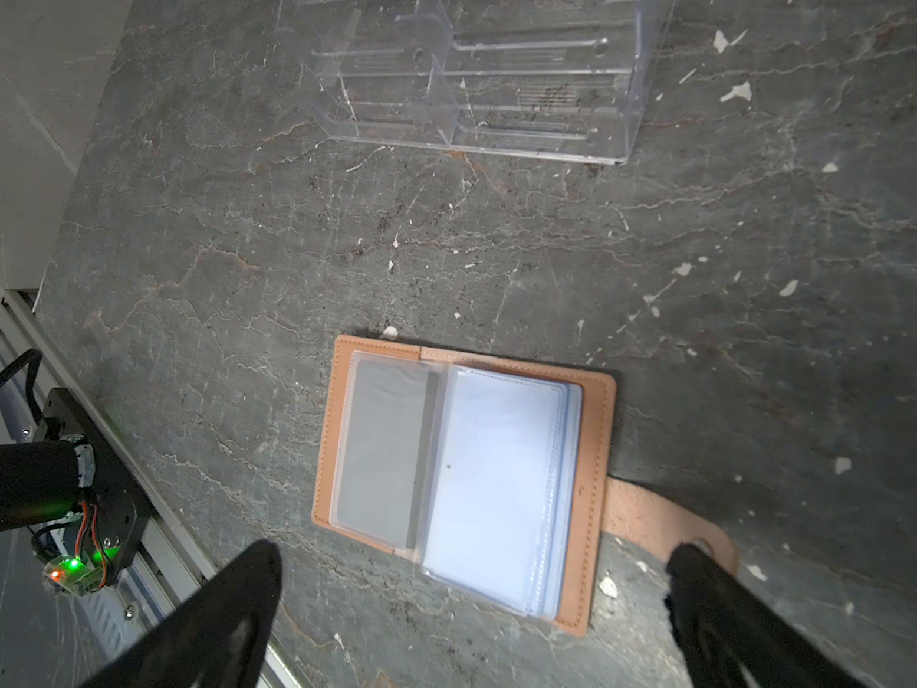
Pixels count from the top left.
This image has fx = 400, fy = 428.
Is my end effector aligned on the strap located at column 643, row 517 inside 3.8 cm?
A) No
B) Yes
A
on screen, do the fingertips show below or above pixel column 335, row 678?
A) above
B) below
A
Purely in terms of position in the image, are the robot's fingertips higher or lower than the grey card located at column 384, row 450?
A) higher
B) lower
B
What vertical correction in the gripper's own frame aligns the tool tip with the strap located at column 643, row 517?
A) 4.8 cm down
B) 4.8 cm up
A
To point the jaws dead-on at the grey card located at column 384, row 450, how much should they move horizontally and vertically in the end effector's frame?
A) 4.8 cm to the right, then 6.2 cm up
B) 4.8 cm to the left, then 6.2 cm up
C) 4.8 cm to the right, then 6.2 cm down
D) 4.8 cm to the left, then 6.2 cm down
D
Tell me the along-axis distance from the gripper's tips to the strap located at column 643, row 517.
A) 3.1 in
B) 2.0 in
B
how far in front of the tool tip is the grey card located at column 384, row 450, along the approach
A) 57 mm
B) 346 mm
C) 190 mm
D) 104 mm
D
